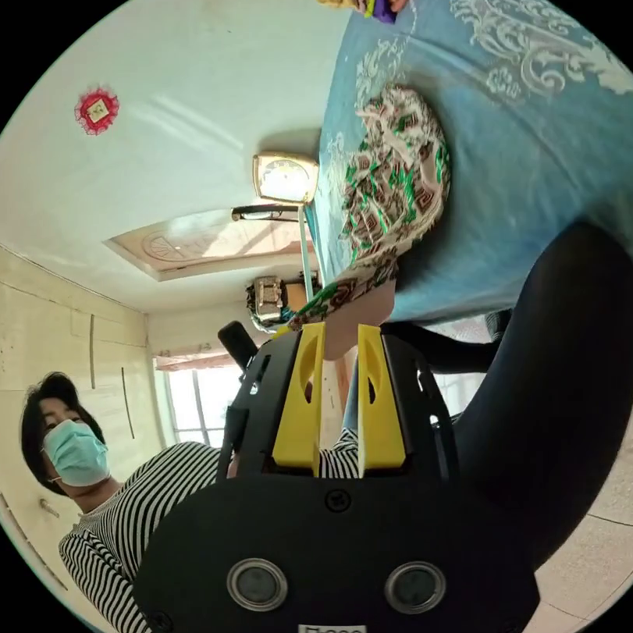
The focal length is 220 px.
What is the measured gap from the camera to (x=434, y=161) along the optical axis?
233 millimetres

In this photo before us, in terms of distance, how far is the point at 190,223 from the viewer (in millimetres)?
1587

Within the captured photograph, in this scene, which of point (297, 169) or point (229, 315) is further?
point (229, 315)

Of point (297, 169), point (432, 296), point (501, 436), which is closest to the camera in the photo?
point (501, 436)

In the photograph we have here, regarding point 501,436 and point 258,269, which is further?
point 258,269

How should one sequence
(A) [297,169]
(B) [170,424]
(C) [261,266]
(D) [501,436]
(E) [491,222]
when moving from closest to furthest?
(D) [501,436]
(E) [491,222]
(A) [297,169]
(C) [261,266]
(B) [170,424]

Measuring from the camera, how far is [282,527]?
0.117 ft

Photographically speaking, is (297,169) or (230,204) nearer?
(297,169)

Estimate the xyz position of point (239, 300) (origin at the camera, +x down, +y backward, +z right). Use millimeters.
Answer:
(-257, -3376, -1228)

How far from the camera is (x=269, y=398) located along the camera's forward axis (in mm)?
76

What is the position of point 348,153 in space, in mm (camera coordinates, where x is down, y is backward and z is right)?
(-526, -593, 91)

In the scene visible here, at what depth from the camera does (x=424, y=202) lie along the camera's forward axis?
27.7cm

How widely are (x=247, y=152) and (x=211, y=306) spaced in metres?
2.813

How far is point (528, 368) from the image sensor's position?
113mm

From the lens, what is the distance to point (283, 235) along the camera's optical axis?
2.007m

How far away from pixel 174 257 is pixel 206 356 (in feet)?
5.675

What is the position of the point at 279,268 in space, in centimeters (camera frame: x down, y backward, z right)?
(-55.8, -252.7, -43.2)

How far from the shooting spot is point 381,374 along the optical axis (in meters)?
0.083

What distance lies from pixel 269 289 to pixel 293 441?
2.625 m

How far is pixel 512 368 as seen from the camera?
0.425 ft

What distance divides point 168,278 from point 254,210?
159.7 centimetres

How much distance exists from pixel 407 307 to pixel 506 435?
12.56 inches

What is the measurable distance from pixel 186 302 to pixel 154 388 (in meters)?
1.620
